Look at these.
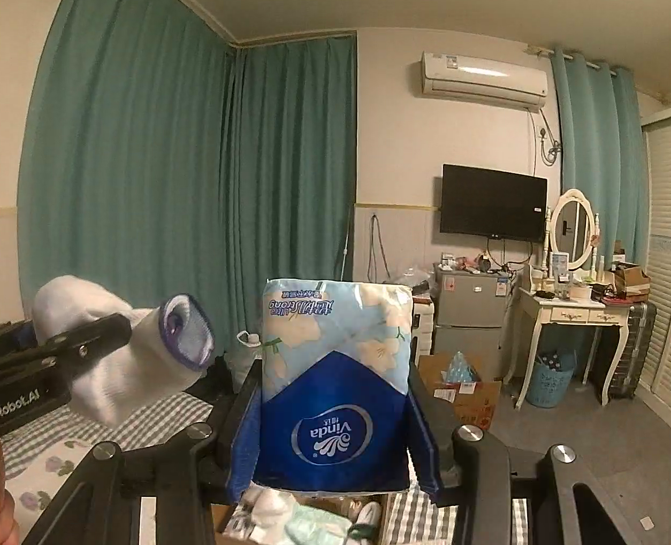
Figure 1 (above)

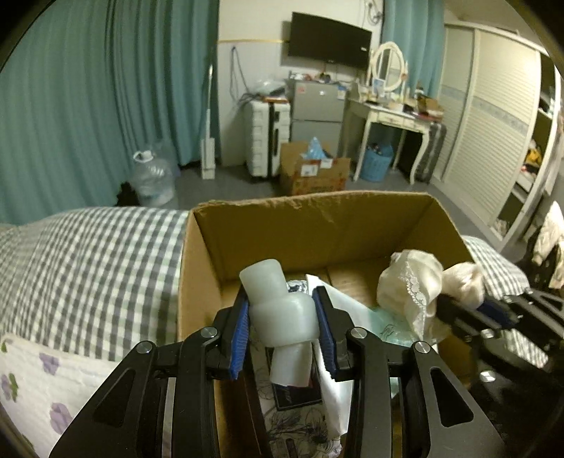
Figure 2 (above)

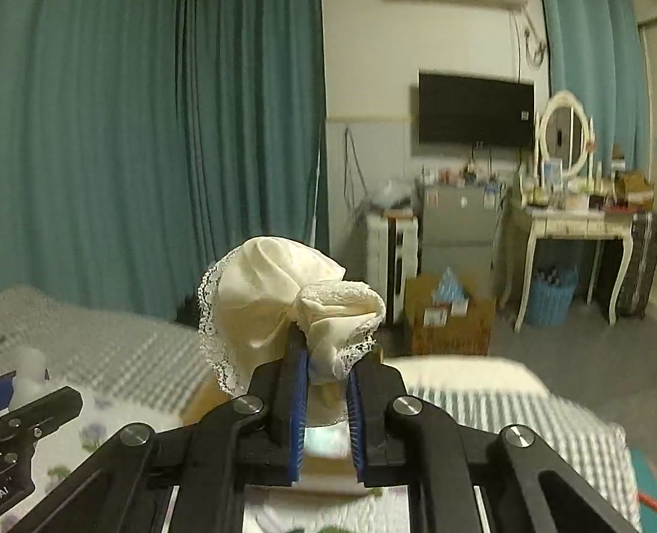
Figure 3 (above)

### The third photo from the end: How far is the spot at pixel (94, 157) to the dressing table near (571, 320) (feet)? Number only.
8.4

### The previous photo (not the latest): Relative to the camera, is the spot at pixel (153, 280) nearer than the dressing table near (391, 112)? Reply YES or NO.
YES

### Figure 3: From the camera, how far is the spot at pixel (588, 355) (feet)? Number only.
5.2

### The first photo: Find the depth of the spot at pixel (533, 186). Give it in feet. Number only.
6.0

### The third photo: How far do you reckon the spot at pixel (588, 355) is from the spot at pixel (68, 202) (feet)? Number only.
8.5

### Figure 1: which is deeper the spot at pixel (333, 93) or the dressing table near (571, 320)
spot at pixel (333, 93)

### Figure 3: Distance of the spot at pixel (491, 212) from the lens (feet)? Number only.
5.9

